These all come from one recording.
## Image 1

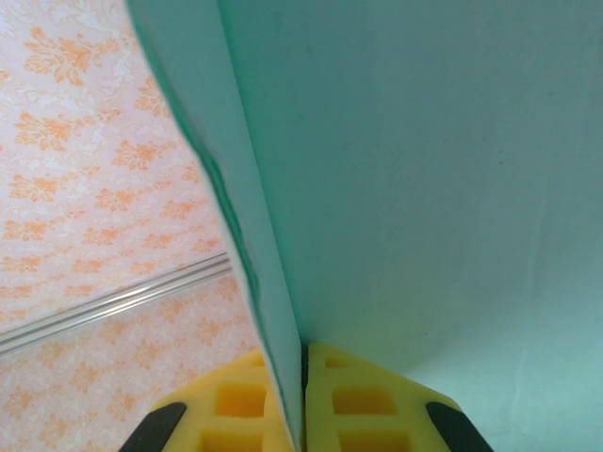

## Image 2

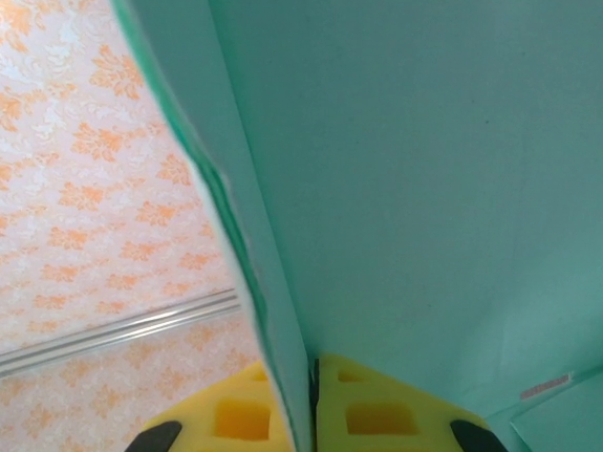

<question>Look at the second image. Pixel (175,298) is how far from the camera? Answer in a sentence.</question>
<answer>Along the camera's viewing axis, pixel (175,298) is 30.6 inches out.</answer>
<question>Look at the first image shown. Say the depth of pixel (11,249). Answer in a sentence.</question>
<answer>From the lens, pixel (11,249) is about 20.4 inches away.</answer>
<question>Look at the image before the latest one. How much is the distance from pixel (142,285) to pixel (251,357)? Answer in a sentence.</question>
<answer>The distance separating pixel (142,285) and pixel (251,357) is roughly 29.0 inches.</answer>
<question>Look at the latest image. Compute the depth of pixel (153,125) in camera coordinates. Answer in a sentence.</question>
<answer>From where the picture was taken, pixel (153,125) is about 17.4 inches away.</answer>
